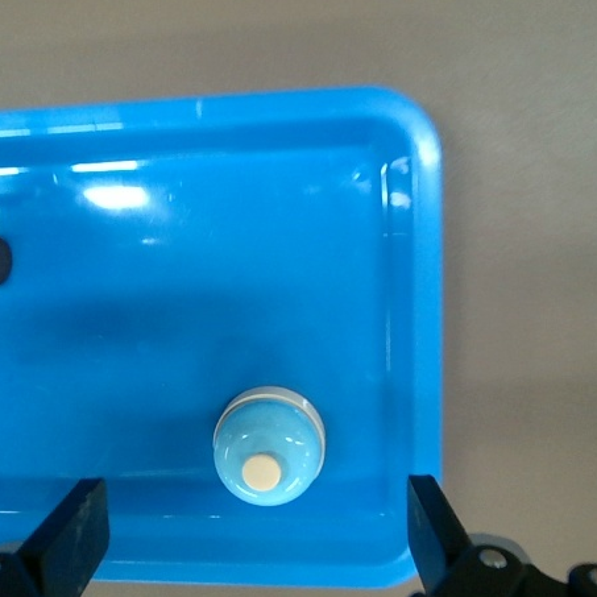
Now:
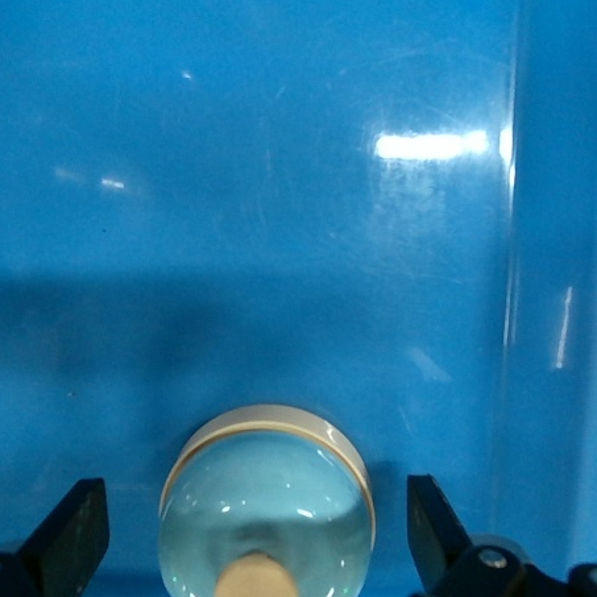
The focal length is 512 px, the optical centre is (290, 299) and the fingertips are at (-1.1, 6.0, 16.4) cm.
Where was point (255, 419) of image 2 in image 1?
[262, 393]
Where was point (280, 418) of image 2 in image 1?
[276, 393]
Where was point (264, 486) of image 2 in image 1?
[265, 424]
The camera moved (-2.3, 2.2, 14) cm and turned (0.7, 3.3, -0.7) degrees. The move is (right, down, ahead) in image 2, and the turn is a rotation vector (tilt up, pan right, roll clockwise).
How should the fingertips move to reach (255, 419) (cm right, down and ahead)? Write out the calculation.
Match in image 1: (262, 393)
Lens distortion: small
Corrected for the turn = (262, 393) rotated by (-0.7, -3.3, 0.7) degrees = (231, 399)
Disparity in x = 231 - 255 = -24 px
Pixels from centre = 231 - 290 = -59 px
Depth = (focal length × move right - pixels from centre × move ahead) / disparity = (512 × (-2.3) - (-59) × 14) / (-24) = (-1177.6 - (-826)) / (-24) = -351.6 / (-24) = 14.7 cm
Right of the camera = (x - centre x) × depth / focal length = (255 - 290) × 14.7 / 512 = -1.0 cm
Down from the camera = (y - centre y) × depth / focal length = (419 - 299) × 14.7 / 512 = 3.4 cm
Offset = (right, down, depth) - fingertips = (-1.0, 3.4, 14.7) - (-1.1, 6.0, 16.4) = (0.1, -2.6, -1.7) cm
Between the fingers? no
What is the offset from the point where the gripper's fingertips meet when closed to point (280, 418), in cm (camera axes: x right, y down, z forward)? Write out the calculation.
Match in image 1: (276, 393)
Lens distortion: small
Corrected for the turn = (276, 393) rotated by (-0.7, -3.3, 0.7) degrees = (245, 399)
Disparity in x = 245 - 280 = -35 px
Pixels from centre = 245 - 290 = -45 px
Depth = (focal length × move right - pixels from centre × move ahead) / disparity = (512 × (-2.3) - (-45) × 14) / (-35) = (-1177.6 - (-630)) / (-35) = -547.6 / (-35) = 15.6 cm
Right of the camera = (x - centre x) × depth / focal length = (280 - 290) × 15.6 / 512 = -0.3 cm
Down from the camera = (y - centre y) × depth / focal length = (418 - 299) × 15.6 / 512 = 3.6 cm
Offset = (right, down, depth) - fingertips = (-0.3, 3.6, 15.6) - (-1.1, 6.0, 16.4) = (0.8, -2.4, -0.8) cm
Between the fingers? no
